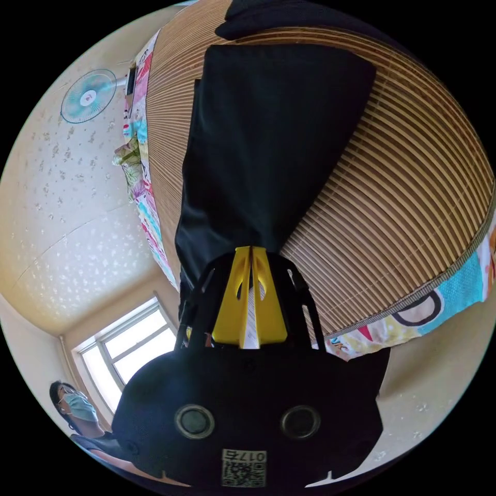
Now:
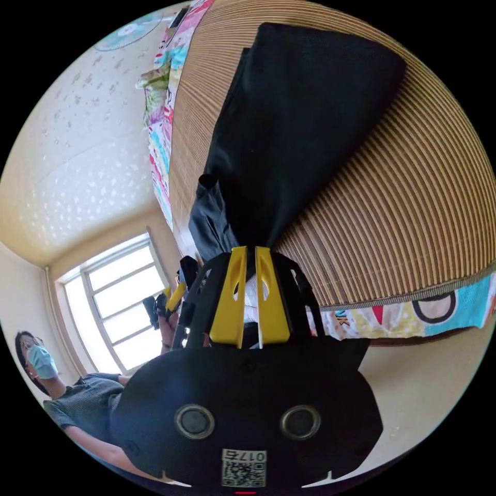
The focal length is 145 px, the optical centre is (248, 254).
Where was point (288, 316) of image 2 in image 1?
on the gripper
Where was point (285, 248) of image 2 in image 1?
hidden
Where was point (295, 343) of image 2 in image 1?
on the gripper
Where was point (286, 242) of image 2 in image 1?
hidden
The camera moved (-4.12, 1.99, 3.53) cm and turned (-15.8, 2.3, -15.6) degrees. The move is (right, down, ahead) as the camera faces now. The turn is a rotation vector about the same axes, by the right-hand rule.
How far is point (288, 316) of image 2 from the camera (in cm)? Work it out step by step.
In image 1: it moves with the camera, so can't triangulate
Estimated depth ≈ 6.8 cm
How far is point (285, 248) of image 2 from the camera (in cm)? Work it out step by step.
In image 1: hidden, so can't triangulate
Estimated depth ≈ 20.6 cm
